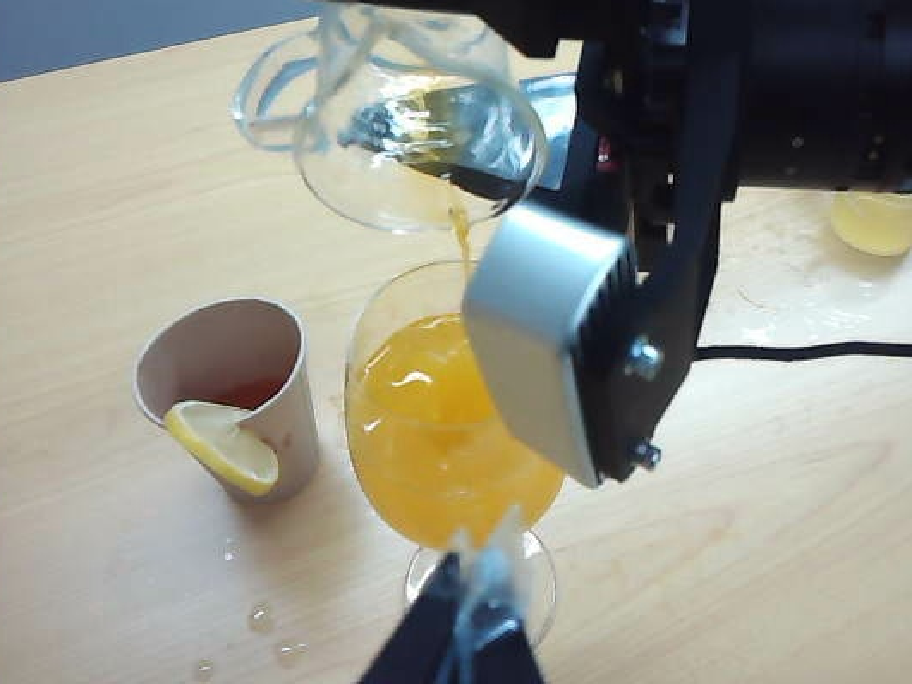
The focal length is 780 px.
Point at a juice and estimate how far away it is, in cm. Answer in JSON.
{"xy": [438, 464], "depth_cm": 22.8}
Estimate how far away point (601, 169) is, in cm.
18.8
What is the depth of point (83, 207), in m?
0.557
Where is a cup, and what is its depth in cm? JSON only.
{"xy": [232, 353], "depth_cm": 40.1}
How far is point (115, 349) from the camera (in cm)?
47.5
